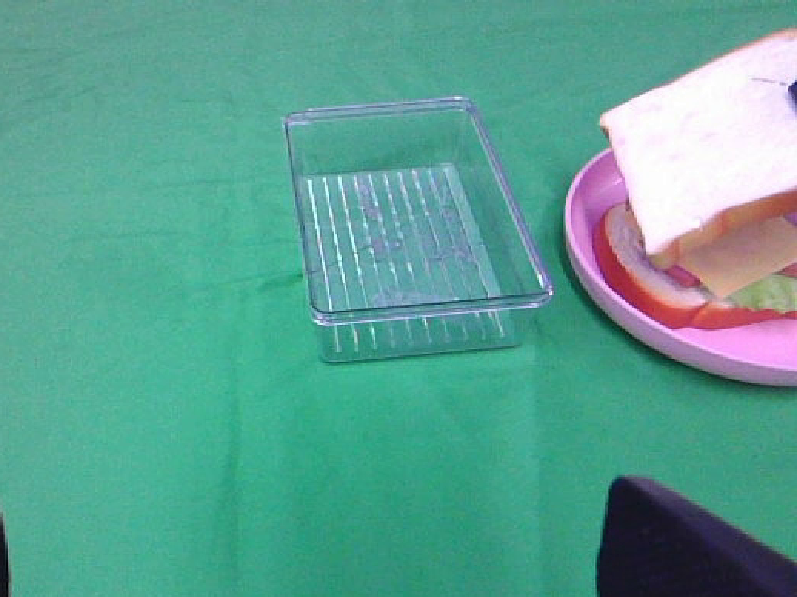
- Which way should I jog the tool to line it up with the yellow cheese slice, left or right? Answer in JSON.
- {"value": "right"}
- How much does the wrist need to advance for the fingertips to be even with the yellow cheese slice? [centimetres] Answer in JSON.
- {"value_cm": 34.1}
